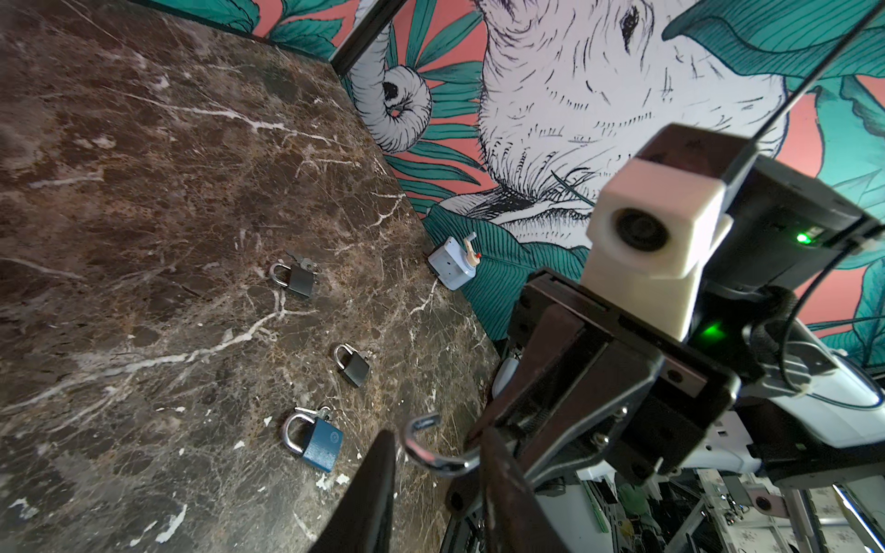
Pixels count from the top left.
Input: Would a straight-line move of 200 millimeters from the gripper's fingertips be too short to reach the black padlock @ column 355, row 369?
[1] No
[2] Yes
Output: 2
Input: Is the blue padlock @ column 324, row 436 to the right of the tool center point of the end effector?
[1] No
[2] Yes
Output: 1
